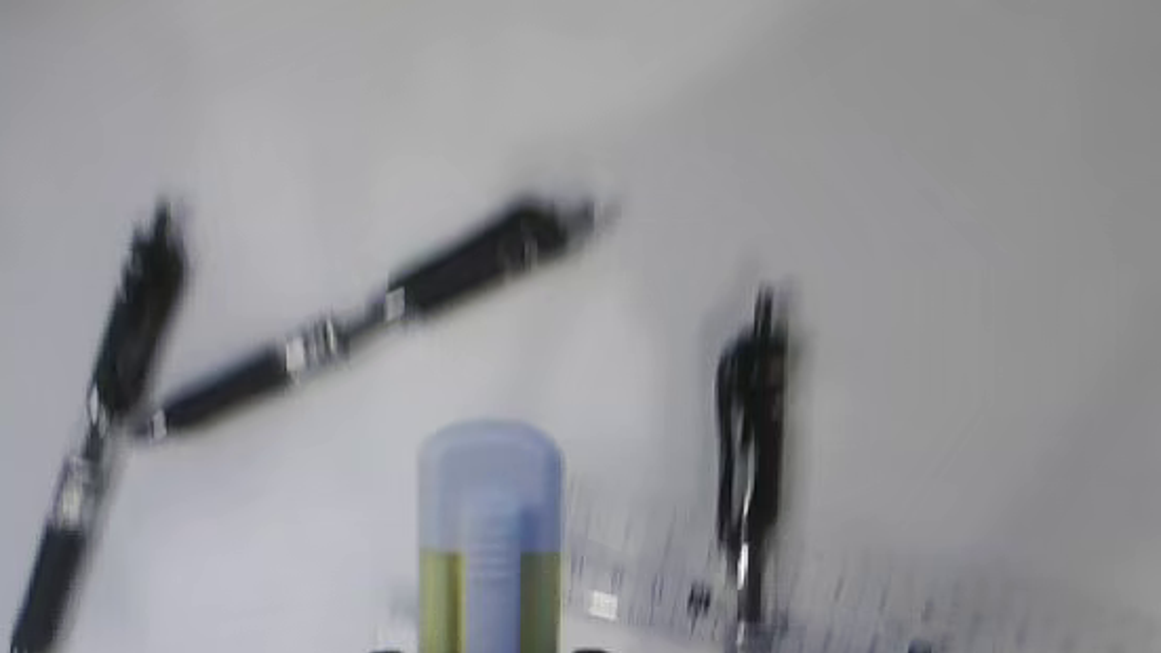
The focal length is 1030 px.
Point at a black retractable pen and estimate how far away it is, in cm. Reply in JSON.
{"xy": [532, 232], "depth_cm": 26.1}
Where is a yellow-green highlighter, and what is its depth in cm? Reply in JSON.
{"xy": [489, 515], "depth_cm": 10.7}
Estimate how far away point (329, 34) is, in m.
0.286
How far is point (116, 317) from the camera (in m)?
0.309
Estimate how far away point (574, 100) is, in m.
0.264
